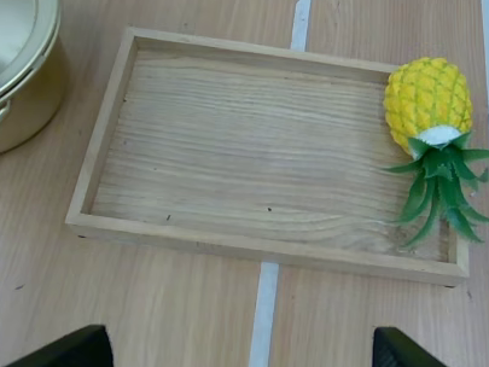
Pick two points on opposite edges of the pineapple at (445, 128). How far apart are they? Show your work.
Real span ≈ 11.3 cm
Edges: (440, 58), (453, 228)
Span in the image = √((453 − 440)² + (228 − 58)²) = 170 px
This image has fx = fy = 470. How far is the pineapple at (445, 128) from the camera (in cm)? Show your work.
Distance = focal length × real span ÷ span in the image = 470 × 11.3 ÷ 170 = 31.2 cm
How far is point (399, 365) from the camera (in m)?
0.095
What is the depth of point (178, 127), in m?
0.341
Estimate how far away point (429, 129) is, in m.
0.297
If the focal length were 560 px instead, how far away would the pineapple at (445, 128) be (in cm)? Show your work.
Distance = focal length × real span ÷ span in the image = 560 × 11.3 ÷ 170 = 37.2 cm
